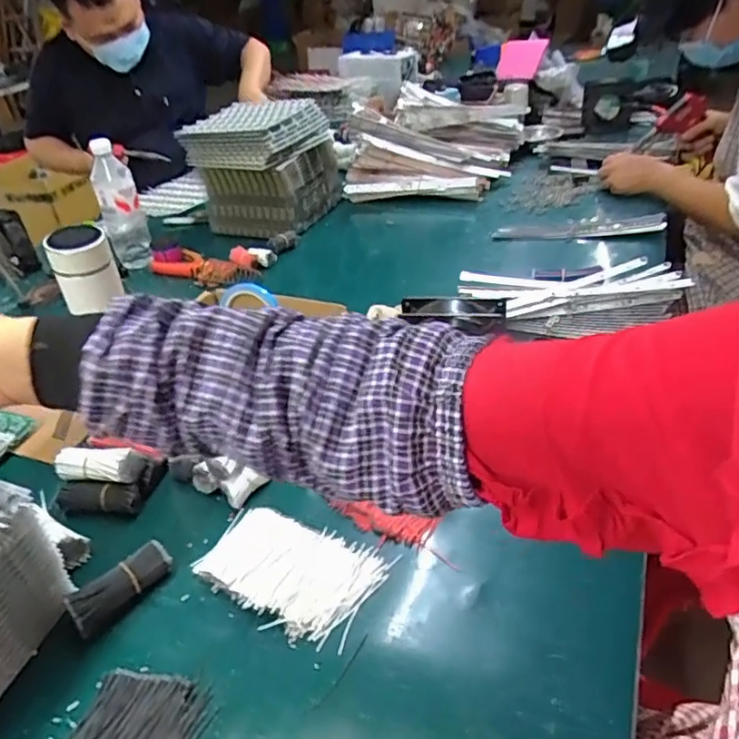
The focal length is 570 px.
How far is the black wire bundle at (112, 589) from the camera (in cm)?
51.2
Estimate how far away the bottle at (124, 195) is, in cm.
101.6
